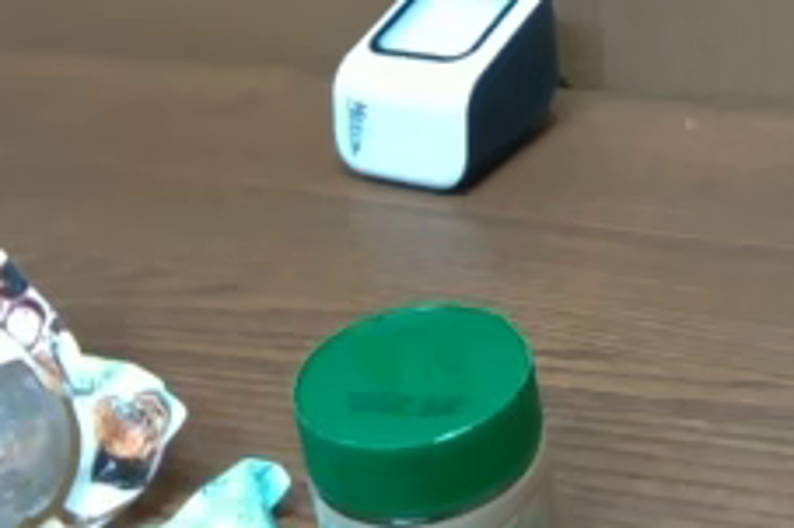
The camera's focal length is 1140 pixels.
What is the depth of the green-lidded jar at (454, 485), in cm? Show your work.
Actual size ≈ 6.1 cm
Edges: (320, 512), (546, 467)
Size in pixels = √((546 − 320)² + (512 − 467)²) = 230 px
Depth = focal length × actual size / size in pixels = 1140 × 6.1 / 230 = 30.2 cm
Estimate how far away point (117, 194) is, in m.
0.643
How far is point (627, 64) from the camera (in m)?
0.695
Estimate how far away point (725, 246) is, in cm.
52.1
